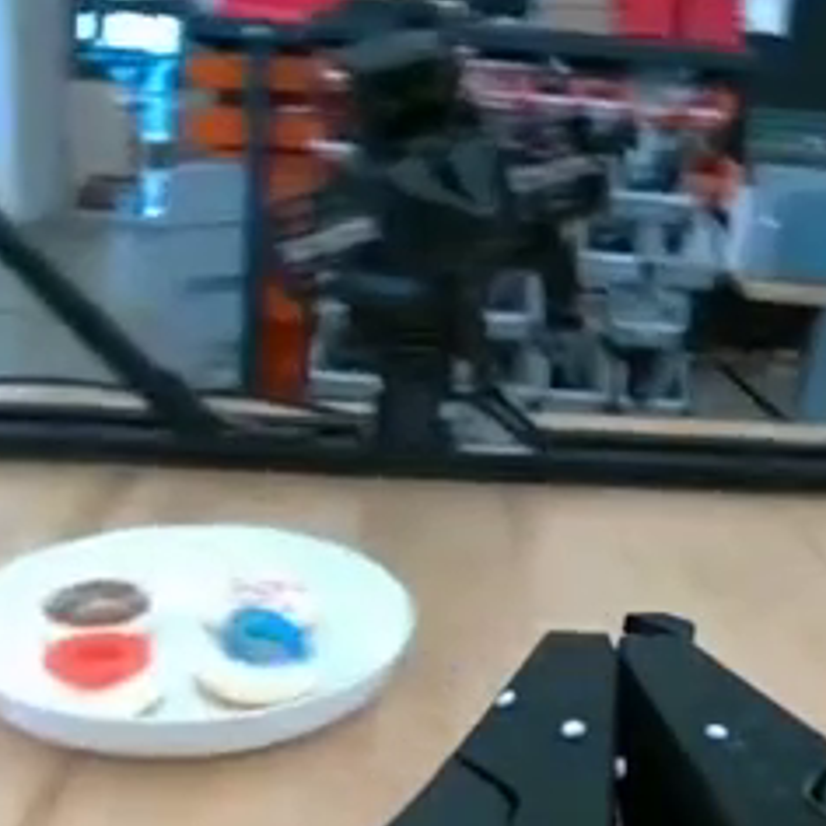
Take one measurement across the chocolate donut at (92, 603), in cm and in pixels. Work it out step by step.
Actual span ≈ 4.5 cm
Edge pixels: (43, 605), (148, 605)
Apparent span = 148 − 43 = 105 px
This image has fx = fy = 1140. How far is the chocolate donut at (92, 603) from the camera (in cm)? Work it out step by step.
Depth = focal length × actual span / apparent span = 1140 × 4.5 / 105 = 48.9 cm
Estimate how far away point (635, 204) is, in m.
2.33
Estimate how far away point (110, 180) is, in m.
4.35
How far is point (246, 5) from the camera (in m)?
2.52
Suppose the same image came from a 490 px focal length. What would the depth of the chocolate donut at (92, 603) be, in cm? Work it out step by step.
Depth = focal length × actual span / apparent span = 490 × 4.5 / 105 = 21.0 cm
